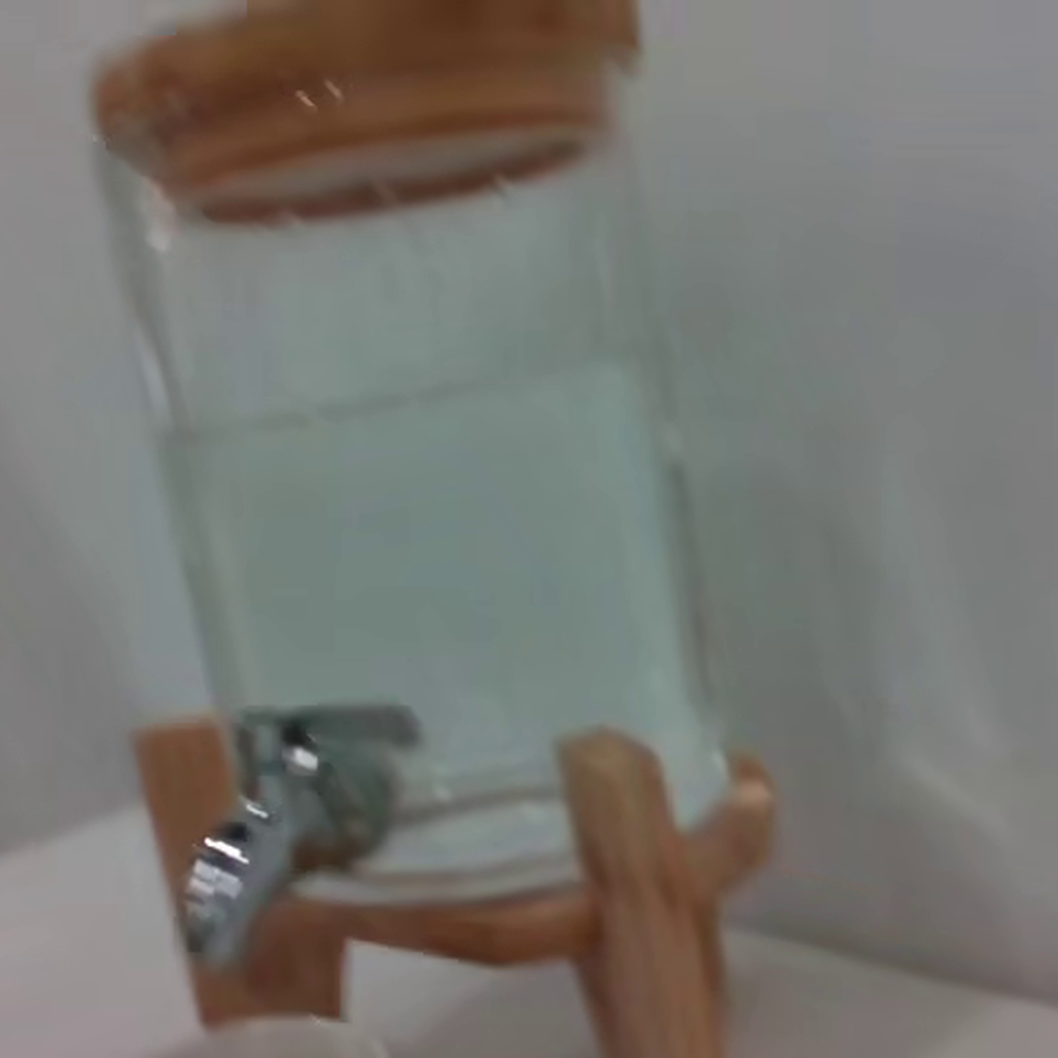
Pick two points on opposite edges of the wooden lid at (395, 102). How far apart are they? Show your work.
Physical size ≈ 12.4 cm
Opposite edges: (98, 124), (604, 87)
Size in the image = √((604 − 98)² + (124 − 87)²) = 507 px
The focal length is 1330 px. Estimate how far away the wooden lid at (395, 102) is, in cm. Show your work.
Depth = focal length × physical size / size in the image = 1330 × 12.4 / 507 = 32.5 cm
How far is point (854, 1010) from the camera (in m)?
0.488
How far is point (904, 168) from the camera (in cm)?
42.9
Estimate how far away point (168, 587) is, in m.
0.754
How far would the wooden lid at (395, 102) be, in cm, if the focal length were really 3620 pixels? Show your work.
Depth = focal length × physical size / size in the image = 3620 × 12.4 / 507 = 88.5 cm
